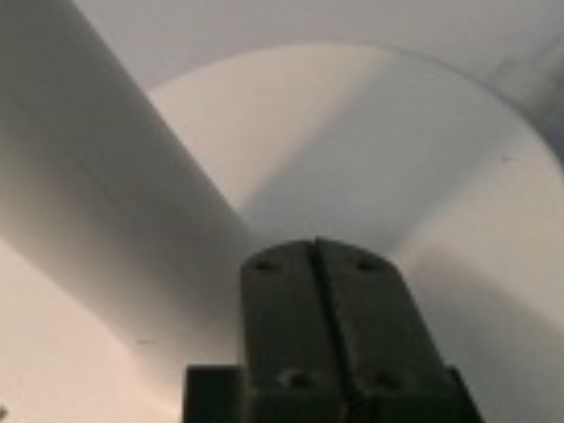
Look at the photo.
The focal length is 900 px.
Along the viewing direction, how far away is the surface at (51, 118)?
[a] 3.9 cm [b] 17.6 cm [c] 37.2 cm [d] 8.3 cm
d
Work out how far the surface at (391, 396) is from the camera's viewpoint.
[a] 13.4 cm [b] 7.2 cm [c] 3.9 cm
b
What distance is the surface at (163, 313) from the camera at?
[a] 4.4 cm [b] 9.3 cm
b
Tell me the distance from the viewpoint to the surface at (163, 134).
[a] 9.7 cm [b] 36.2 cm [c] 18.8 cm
a
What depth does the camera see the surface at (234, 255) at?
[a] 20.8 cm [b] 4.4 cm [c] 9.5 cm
c
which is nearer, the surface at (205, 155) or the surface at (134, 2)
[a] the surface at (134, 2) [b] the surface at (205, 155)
b
